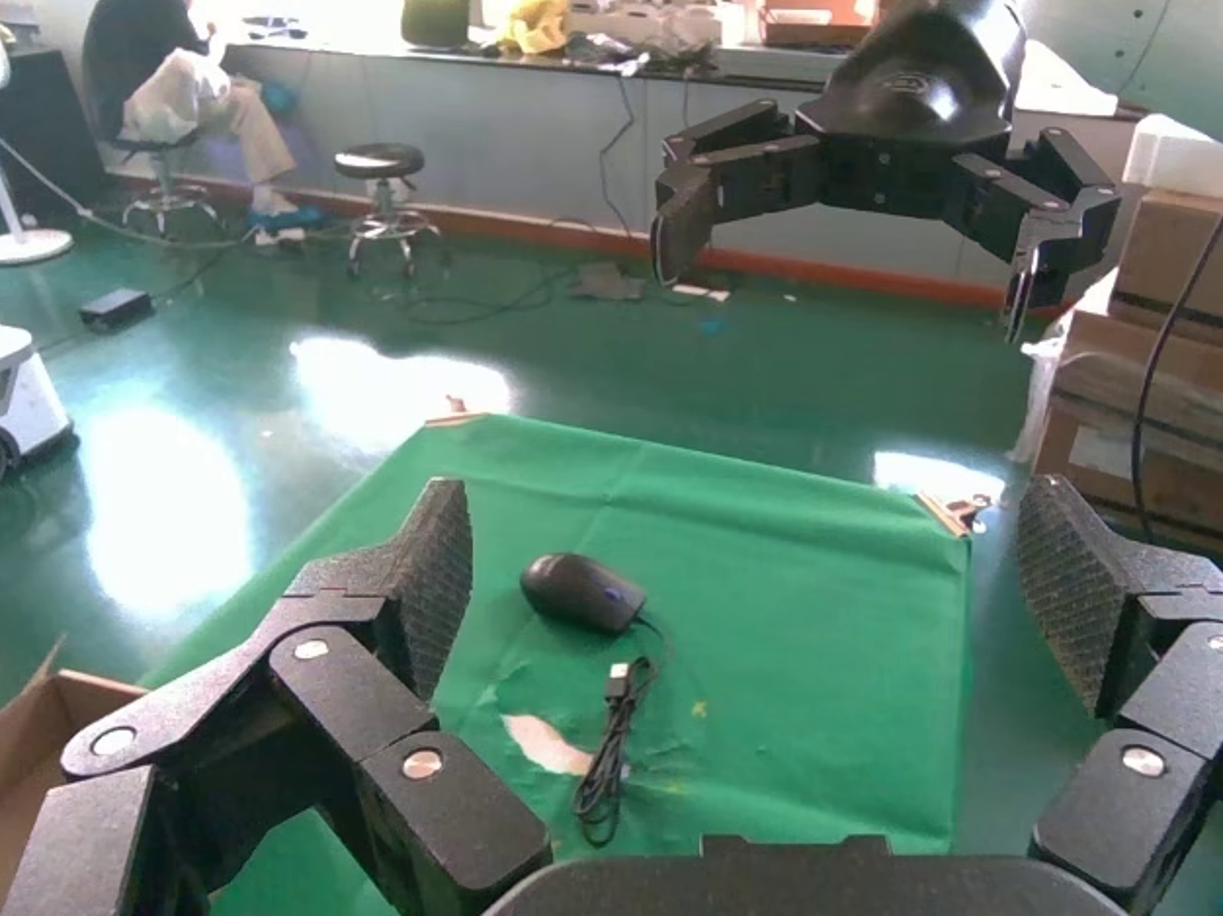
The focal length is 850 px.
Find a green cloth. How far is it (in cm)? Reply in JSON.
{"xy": [798, 569], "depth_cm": 72.8}
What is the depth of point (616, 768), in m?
0.545
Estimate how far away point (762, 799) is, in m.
0.538
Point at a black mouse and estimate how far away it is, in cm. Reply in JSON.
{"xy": [579, 592], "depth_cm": 65.2}
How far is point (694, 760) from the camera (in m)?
0.559
